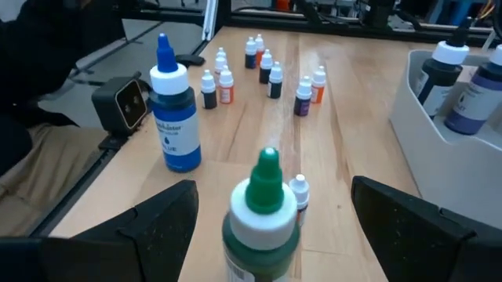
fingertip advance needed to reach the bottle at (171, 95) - 9.7 centimetres
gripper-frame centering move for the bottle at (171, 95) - Left 7.2 centimetres; up 2.1 centimetres
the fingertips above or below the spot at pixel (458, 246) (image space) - Above
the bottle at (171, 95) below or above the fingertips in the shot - Above
